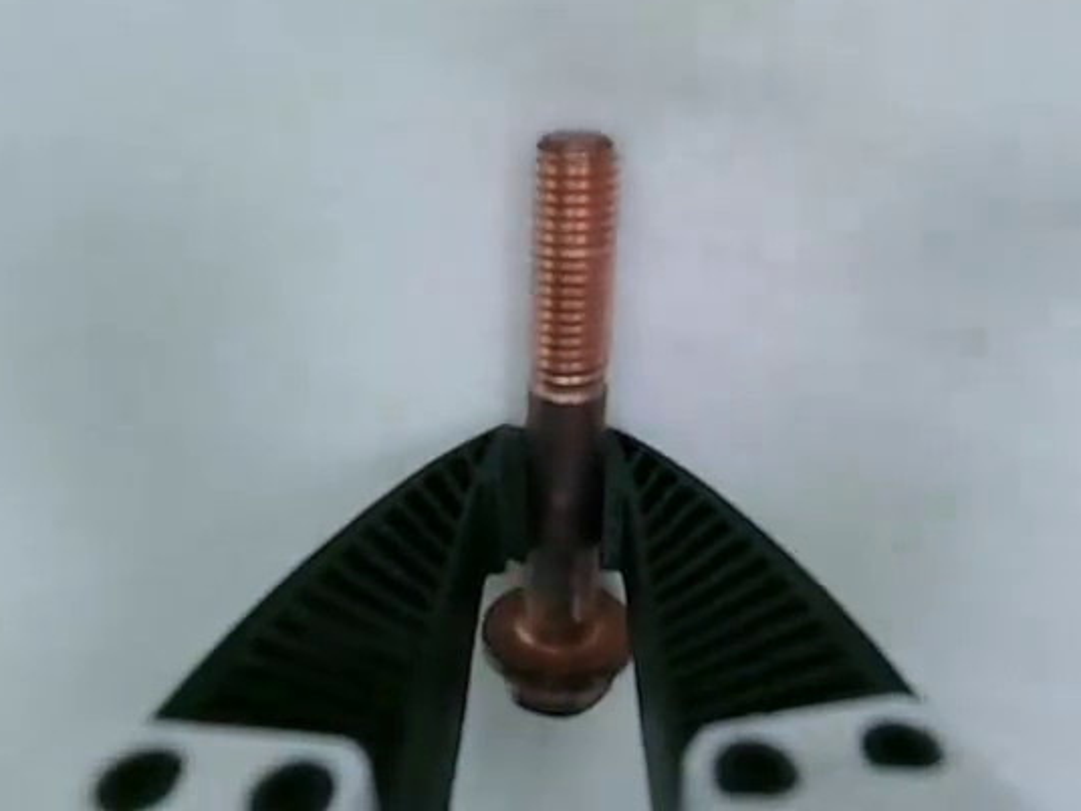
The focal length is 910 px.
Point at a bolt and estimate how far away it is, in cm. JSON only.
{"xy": [573, 267], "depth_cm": 11.1}
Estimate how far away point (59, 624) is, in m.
0.150
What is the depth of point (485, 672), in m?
0.144
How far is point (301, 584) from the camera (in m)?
0.096
